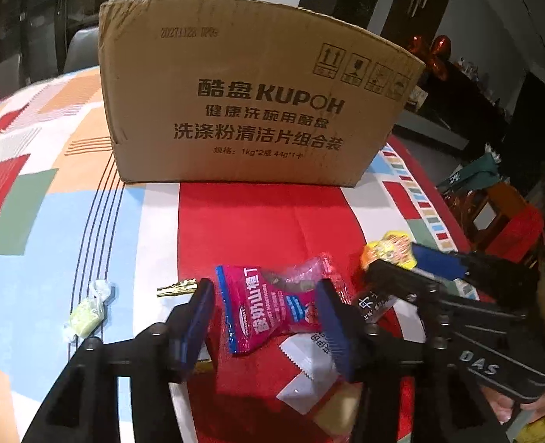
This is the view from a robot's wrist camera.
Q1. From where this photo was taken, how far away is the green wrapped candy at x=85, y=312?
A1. Approx. 10.3 centimeters

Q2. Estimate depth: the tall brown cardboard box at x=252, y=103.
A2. Approx. 14.5 centimeters

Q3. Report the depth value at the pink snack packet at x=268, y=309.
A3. Approx. 12.5 centimeters

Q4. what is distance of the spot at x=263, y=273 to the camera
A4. Approx. 14.2 centimeters

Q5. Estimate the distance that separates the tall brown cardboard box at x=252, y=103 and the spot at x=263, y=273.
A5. Approx. 11.1 centimeters

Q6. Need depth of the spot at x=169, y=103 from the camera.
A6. Approx. 13.0 centimeters

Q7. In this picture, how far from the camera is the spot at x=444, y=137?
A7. Approx. 227.8 centimeters

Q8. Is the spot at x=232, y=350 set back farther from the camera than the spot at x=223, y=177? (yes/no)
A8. No

